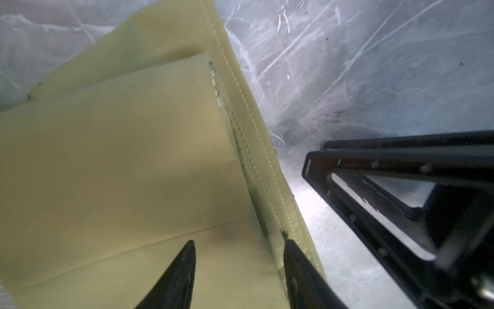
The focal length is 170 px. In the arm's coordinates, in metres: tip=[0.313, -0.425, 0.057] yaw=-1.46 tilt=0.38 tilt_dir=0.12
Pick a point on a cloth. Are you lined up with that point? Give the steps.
Cloth: at (151, 153)
Going straight down, the gripper lands at: (239, 217)
Error right in the image ≈ -0.052 m
Error up in the image ≈ 0.049 m
Image right, in the arm's axes = (cos(yaw), sin(yaw)) = (cos(-1.46), sin(-1.46)) = (0.111, -0.994)
Image up, in the arm's axes = (-sin(yaw), cos(yaw)) = (0.994, 0.111)
Move = error right · image right + error up · image up = -0.052 · (0.111, -0.994) + 0.049 · (0.994, 0.111) = (0.043, 0.057) m
New position = tip + move = (0.313, -0.425) + (0.043, 0.057) = (0.356, -0.368) m
Length of the move = √(0.043² + 0.057²) = 0.071 m
Lined up (within 0.02 m)? 0.071 ≥ 0.02, so no
